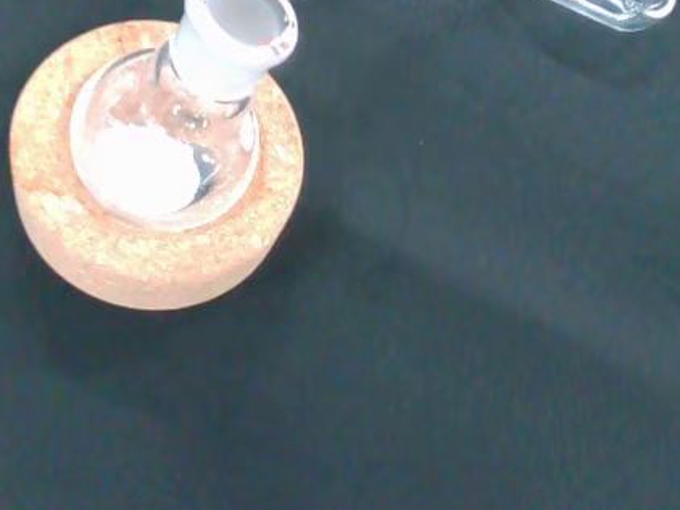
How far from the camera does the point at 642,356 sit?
33.0 cm

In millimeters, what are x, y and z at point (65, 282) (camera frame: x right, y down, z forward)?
(-78, 8, 288)

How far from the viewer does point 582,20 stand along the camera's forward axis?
36.6 centimetres

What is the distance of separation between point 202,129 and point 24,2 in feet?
0.304

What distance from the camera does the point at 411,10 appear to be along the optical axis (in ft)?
1.141

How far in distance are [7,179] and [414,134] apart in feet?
0.425

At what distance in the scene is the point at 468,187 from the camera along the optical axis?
1.089ft

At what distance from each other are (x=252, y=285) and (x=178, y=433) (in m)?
0.049

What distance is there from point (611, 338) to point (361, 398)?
91 millimetres

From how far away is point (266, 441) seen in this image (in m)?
0.290

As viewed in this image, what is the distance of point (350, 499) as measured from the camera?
29.1cm

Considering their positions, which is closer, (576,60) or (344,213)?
(344,213)

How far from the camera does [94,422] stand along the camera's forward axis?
27.9 cm

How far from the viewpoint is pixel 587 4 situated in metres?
0.366

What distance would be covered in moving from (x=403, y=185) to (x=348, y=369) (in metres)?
0.065

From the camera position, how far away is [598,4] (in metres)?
0.367

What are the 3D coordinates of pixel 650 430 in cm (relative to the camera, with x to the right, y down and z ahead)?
(10.2, 5.8, 32.3)

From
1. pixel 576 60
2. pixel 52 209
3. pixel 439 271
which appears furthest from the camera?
pixel 576 60

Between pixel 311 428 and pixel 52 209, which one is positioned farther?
pixel 311 428

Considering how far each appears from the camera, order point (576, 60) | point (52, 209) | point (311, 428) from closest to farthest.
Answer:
point (52, 209) < point (311, 428) < point (576, 60)

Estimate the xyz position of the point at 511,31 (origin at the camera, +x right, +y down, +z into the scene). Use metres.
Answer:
(0.063, -0.082, 0.357)

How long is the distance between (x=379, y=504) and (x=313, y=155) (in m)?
0.112

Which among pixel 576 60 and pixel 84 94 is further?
pixel 576 60
